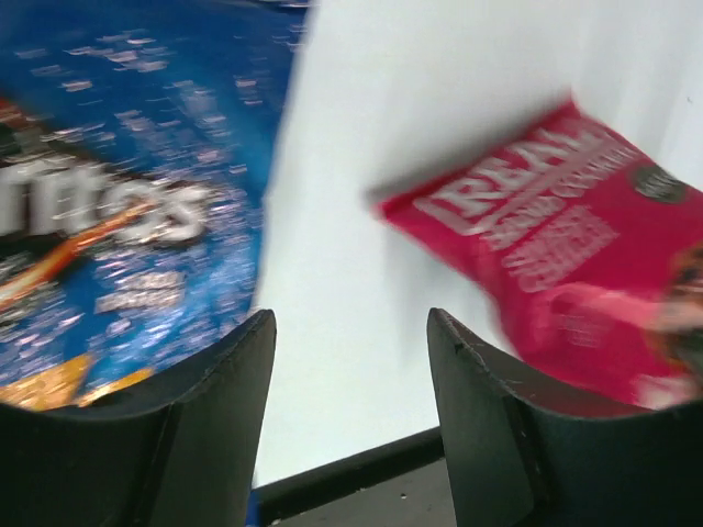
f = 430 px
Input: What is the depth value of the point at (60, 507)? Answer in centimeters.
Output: 4.7 centimetres
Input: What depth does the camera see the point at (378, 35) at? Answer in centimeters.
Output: 24.4 centimetres
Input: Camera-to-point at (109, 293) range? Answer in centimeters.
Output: 18.2 centimetres
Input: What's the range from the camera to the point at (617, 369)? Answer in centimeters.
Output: 24.4 centimetres
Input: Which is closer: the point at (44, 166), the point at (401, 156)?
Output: the point at (44, 166)
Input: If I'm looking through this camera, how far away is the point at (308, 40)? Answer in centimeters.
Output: 22.7 centimetres
